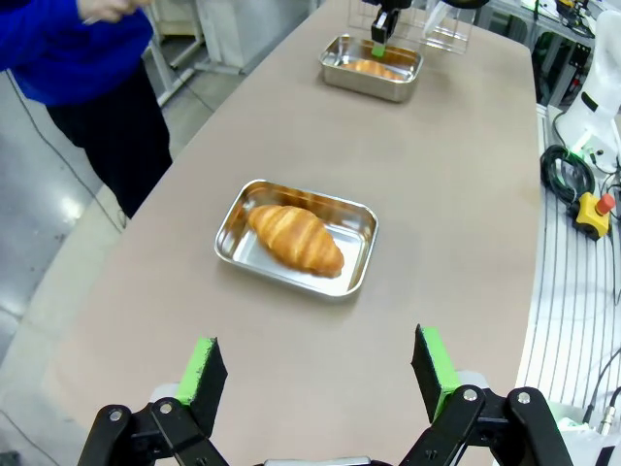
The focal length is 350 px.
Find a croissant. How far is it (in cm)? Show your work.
Position in the image: (292, 232)
Edge pixels: (265, 206), (335, 276)
Size in the image = √((335 - 265)² + (276 - 206)²) = 99 px
True size ≈ 13.0 cm
Depth = focal length · true size / size in the image = 350 · 13.0 / 99 = 46.0 cm
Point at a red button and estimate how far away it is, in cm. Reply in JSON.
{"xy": [604, 206], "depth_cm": 55.6}
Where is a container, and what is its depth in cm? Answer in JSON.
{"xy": [350, 222], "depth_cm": 47.1}
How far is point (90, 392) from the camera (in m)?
0.375
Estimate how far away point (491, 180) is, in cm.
52.8
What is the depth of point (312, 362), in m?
0.400
